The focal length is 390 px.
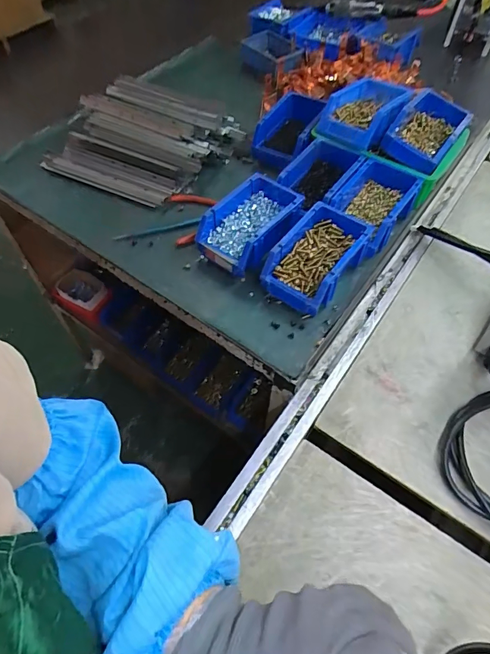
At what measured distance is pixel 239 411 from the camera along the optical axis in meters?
0.903

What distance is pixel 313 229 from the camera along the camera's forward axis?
0.618 meters

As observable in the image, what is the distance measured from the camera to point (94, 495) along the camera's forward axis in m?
0.277

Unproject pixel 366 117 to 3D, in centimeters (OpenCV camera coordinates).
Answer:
(21.6, -37.2, 69.7)

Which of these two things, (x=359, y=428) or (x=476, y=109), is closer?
(x=359, y=428)

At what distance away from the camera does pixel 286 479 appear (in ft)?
1.582

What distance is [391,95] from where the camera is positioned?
686 mm

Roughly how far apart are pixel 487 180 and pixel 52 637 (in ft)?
3.070

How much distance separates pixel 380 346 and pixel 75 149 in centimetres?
70.0

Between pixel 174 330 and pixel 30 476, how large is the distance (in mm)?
760

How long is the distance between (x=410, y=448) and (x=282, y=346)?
0.691 feet

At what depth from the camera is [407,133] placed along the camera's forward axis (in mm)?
698

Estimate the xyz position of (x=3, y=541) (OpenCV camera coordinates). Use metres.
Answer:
(-0.115, 0.101, 0.186)

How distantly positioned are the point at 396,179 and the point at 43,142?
712 mm

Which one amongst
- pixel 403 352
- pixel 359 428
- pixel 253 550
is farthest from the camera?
pixel 403 352

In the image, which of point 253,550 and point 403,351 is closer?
point 253,550

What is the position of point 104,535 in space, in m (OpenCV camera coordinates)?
(-0.093, 0.138, 0.259)

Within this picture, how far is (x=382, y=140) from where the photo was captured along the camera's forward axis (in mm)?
674

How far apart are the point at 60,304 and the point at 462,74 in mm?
1265

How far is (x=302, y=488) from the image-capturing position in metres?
0.476

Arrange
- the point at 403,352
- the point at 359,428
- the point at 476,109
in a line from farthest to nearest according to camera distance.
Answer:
the point at 476,109 > the point at 403,352 > the point at 359,428

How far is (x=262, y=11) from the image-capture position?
3.286 feet

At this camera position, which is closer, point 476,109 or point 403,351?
point 403,351
